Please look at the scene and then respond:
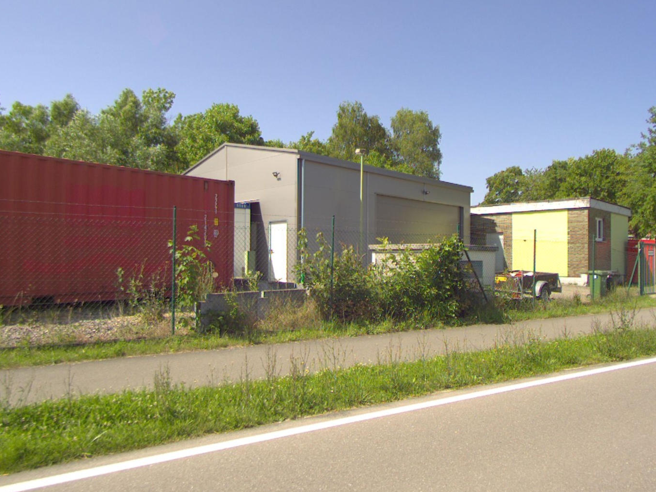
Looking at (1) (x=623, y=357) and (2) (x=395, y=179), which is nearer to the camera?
(1) (x=623, y=357)

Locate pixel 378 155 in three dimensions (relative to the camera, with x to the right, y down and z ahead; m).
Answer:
(5.17, -8.94, 49.31)

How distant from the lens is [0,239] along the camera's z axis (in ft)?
25.8

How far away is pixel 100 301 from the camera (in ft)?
30.6

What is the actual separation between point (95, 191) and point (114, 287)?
1.83m

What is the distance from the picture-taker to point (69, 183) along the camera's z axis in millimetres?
8648

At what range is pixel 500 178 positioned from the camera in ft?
237

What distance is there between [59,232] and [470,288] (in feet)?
28.9

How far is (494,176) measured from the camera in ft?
238

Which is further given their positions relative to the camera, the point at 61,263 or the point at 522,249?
the point at 522,249

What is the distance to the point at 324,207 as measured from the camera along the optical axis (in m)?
17.4

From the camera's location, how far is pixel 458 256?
1117 cm

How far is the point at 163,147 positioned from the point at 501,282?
40068 mm

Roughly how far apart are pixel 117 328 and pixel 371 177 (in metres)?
13.5

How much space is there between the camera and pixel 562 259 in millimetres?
22752

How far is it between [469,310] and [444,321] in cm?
98

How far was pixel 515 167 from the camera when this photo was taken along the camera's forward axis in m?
73.5

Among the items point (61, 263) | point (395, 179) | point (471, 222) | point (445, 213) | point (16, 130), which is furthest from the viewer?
point (16, 130)

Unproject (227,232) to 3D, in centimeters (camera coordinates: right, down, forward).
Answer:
(-238, -31, 1119)

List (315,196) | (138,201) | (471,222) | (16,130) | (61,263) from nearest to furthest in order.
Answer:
(61,263), (138,201), (315,196), (471,222), (16,130)

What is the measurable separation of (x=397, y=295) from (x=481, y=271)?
3.25m

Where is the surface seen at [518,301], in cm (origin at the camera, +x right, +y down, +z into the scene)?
(479, 136, 1208)

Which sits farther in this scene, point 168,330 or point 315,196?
point 315,196
